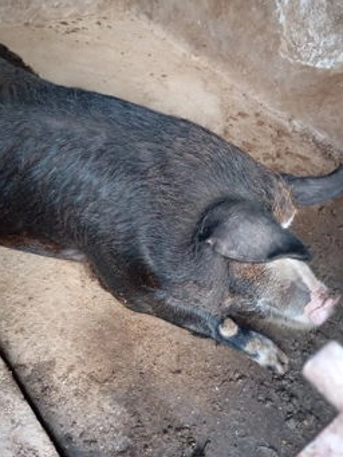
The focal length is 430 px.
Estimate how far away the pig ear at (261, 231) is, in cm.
110.0
